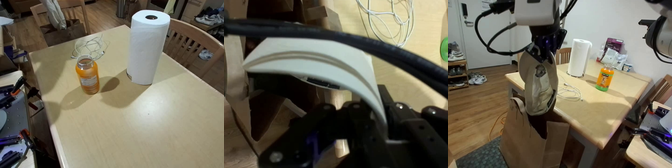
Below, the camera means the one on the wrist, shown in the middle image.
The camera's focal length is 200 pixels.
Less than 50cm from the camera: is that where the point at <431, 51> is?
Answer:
no
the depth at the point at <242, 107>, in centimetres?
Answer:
~35.5cm
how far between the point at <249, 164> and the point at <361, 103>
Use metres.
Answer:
~1.256m
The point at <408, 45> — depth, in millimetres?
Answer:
~582mm
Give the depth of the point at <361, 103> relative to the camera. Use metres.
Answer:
~0.131m
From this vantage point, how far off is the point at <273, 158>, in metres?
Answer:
~0.085m
